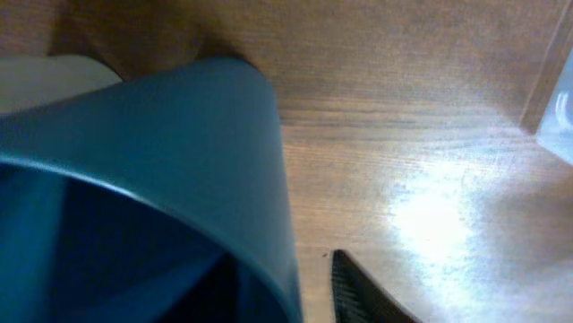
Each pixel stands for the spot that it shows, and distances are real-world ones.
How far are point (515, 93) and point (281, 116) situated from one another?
0.524 ft

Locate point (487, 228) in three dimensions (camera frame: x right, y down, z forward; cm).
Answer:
(17.2, 5.7, 24.8)

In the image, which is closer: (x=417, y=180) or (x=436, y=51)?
(x=436, y=51)

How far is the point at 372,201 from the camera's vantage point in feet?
0.776

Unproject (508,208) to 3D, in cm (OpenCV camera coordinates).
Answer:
(18.3, 3.8, 23.8)

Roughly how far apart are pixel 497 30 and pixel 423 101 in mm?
58

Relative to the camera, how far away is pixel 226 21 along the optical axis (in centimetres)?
17.9

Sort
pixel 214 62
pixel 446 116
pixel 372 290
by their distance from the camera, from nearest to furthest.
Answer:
1. pixel 372 290
2. pixel 214 62
3. pixel 446 116

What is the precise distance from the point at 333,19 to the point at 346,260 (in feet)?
0.491

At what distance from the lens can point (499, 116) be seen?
0.203 meters

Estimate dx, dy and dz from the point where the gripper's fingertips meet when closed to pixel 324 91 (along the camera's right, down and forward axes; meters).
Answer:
(0.026, -0.081, 0.102)

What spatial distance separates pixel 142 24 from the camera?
0.591 ft

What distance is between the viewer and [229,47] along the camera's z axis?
186 mm

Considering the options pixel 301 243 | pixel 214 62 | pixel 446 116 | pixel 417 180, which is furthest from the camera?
pixel 301 243

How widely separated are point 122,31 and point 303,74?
4.64 inches

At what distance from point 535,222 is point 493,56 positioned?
0.505ft

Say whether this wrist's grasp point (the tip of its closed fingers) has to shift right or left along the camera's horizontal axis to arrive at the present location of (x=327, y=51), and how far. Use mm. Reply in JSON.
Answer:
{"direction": "right", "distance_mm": 27}

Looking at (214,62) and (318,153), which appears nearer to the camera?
(214,62)

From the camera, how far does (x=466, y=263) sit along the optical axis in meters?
0.266

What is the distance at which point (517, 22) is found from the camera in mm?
176

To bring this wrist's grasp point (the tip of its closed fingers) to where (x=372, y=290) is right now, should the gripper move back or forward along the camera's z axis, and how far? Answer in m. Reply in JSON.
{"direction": "back", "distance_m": 0.028}

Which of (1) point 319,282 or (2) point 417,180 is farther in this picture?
(1) point 319,282

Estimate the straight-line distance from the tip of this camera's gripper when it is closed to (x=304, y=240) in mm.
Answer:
165

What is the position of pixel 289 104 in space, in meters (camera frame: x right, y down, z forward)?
(0.002, -0.040, 0.201)

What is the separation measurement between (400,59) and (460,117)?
63mm

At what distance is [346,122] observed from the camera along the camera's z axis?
0.207 m

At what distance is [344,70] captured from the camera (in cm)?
19.1
